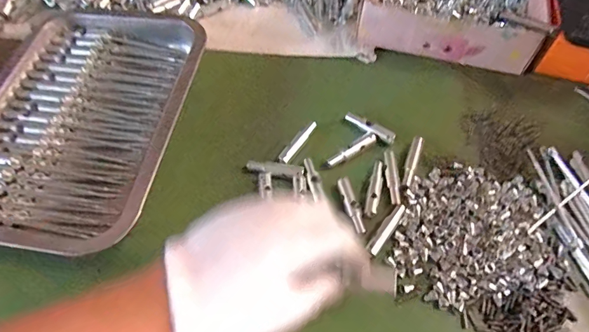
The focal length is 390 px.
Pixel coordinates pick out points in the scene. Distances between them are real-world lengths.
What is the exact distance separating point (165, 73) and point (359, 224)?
0.251 metres

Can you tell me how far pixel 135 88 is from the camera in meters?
0.404

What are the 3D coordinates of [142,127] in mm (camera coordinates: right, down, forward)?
(-147, -37, 384)

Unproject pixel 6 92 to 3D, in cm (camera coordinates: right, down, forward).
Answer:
(-27.7, -7.0, 38.2)

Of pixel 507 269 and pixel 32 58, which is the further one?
pixel 32 58

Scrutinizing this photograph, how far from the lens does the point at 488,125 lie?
0.363m

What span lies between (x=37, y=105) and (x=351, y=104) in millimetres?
299

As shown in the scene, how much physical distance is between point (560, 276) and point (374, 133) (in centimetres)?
18.5

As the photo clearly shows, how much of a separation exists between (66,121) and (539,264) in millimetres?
431

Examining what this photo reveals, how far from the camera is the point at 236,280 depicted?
20.8 cm

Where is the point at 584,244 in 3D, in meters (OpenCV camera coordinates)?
(0.230, 0.062, 0.305)

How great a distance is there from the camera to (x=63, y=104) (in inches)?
14.97

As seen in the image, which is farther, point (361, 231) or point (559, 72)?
point (559, 72)

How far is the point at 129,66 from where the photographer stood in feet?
1.364

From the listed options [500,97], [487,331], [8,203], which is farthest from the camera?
[500,97]

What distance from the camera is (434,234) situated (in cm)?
31.3

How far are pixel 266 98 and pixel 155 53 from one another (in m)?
0.127

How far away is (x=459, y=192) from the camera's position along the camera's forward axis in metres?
0.331

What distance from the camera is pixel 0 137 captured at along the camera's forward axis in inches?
13.97

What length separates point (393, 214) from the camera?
323mm

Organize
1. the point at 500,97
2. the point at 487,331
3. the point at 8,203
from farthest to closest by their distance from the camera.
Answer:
the point at 500,97, the point at 8,203, the point at 487,331

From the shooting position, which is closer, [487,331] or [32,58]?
[487,331]

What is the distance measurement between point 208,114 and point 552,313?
0.327 m
